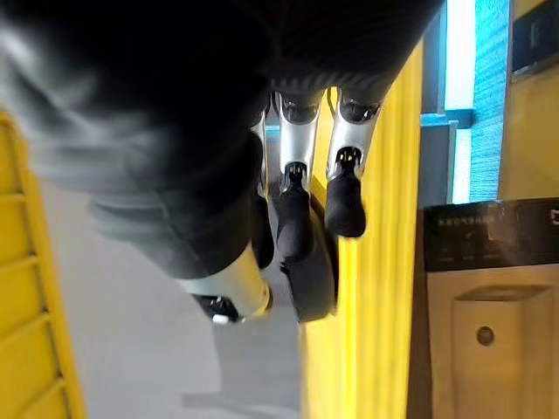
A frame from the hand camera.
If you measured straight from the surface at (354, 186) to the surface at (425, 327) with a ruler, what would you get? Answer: Roughly 41.9 cm
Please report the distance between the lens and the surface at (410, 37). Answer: Roughly 7.7 cm
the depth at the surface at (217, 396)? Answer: Roughly 97.2 cm
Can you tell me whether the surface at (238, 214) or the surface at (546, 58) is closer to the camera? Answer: The surface at (238, 214)
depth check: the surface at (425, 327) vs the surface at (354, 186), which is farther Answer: The surface at (425, 327)
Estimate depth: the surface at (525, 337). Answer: Roughly 43.0 cm
